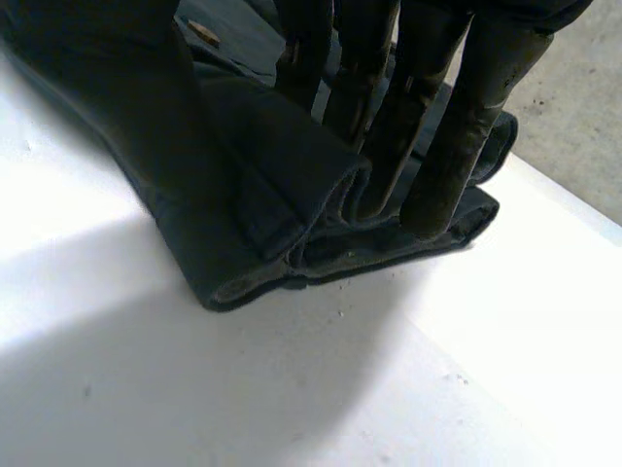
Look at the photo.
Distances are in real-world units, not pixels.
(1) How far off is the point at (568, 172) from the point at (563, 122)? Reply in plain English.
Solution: They're about 7.3 cm apart.
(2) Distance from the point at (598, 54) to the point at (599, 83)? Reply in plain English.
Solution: approx 3.6 cm
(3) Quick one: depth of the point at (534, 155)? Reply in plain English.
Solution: The camera is 57.3 cm from the point at (534, 155).
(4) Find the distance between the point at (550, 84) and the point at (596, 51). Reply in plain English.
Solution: Best guess: 6.0 cm.
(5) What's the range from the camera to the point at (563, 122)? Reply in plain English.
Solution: Estimated at 54.3 cm.
